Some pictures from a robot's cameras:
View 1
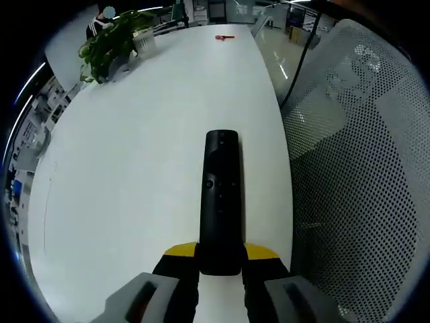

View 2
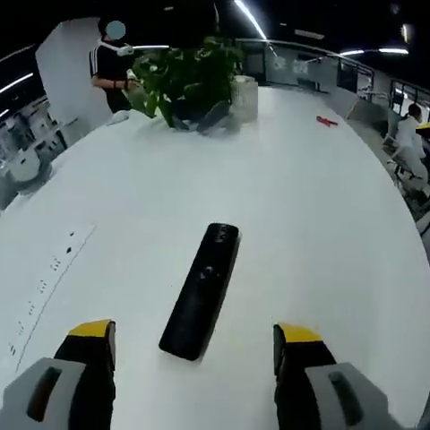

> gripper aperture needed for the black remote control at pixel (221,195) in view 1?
0.035 m
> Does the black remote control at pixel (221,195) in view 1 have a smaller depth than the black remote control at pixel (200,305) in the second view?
Yep
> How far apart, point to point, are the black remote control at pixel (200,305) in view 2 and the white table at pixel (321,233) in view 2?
0.185 m
